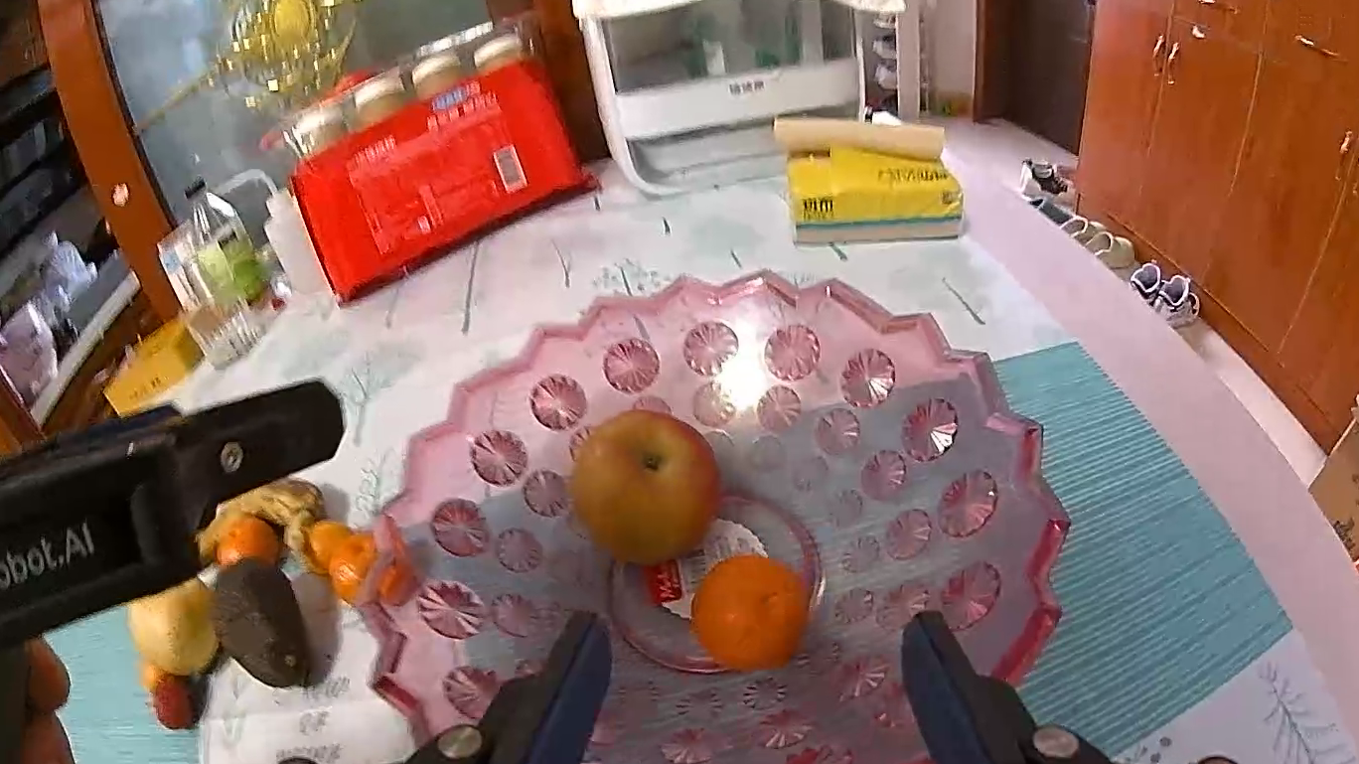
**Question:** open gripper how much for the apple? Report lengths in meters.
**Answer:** approx. 0.063 m

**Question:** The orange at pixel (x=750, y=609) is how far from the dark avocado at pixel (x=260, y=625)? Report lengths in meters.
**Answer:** approx. 0.248 m

